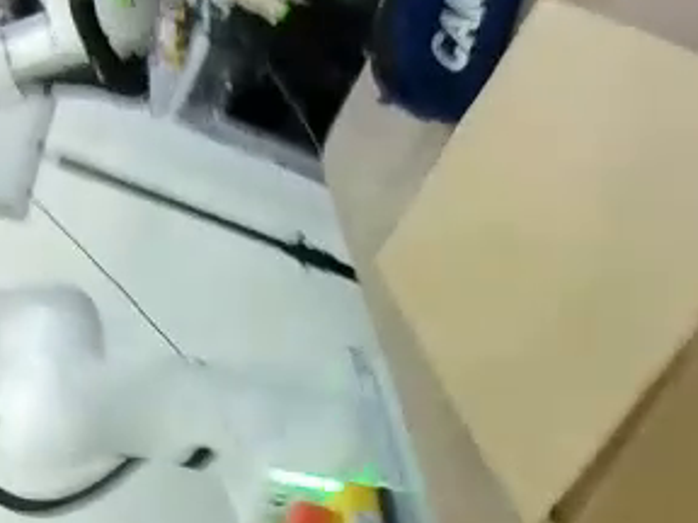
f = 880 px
From the lens, the surface at <619, 221> is about 13.6 inches away.
The estimated depth of the surface at <415, 248> from the camera is 19.7 inches.
The z-distance from the camera to the surface at <403, 240> is 20.3 inches.
